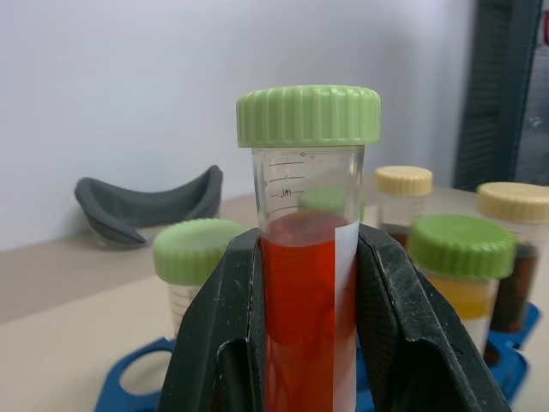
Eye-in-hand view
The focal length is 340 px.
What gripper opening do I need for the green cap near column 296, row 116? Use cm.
Just about 1.1cm.
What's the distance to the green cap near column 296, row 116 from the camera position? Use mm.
Roughly 66mm from the viewpoint.
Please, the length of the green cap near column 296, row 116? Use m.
Around 0.031m long.
